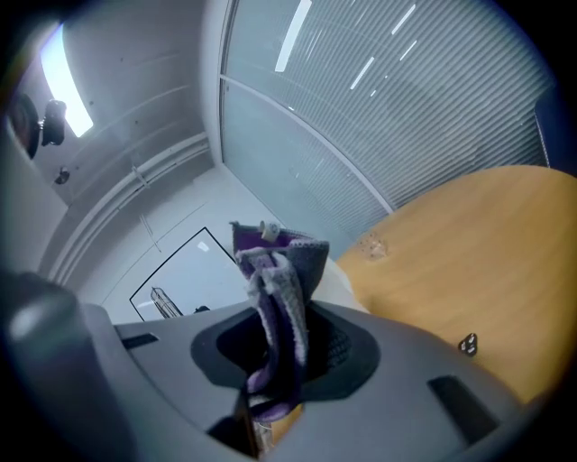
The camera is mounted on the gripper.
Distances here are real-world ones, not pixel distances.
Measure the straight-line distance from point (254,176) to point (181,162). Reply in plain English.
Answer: Around 115.9 cm, point to point.
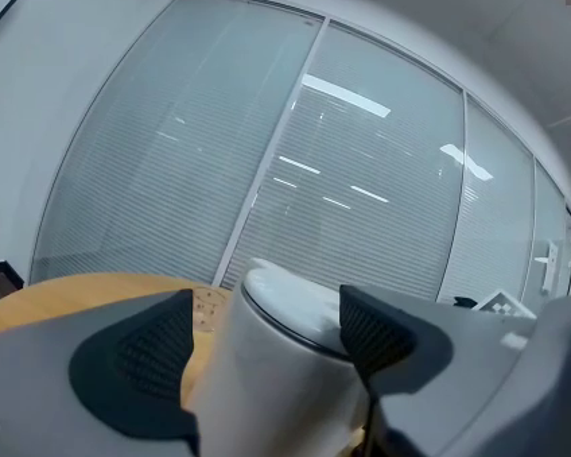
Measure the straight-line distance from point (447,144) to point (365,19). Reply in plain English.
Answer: Around 104.3 cm, point to point.
